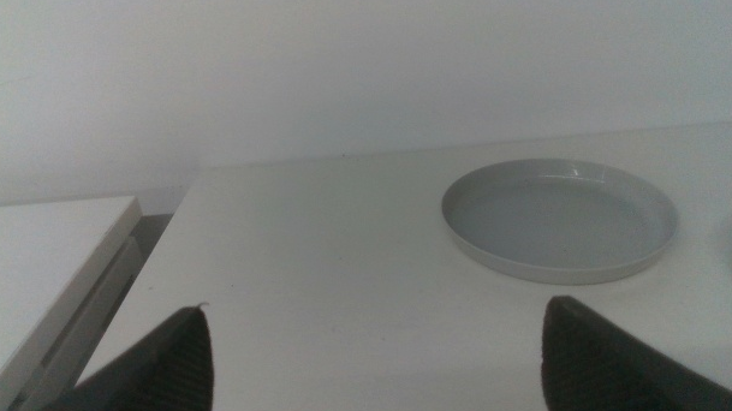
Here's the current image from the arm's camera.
Query: Can you tell how far the spot at pixel (316, 379) is from the camera?
Result: 354mm
Query: Distance of the spot at pixel (148, 22) from the lens?
Result: 575mm
Query: What's the camera-distance offset of the spot at pixel (476, 77) beyond the spot at pixel (636, 203)?
Result: 115mm
